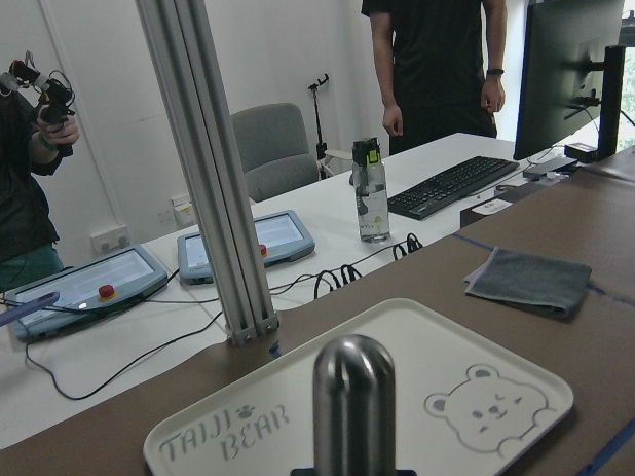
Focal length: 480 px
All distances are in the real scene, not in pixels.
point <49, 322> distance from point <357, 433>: 39 inches
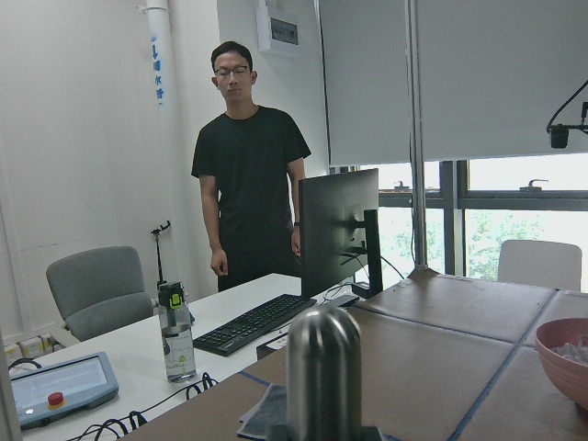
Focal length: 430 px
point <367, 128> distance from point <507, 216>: 41 inches
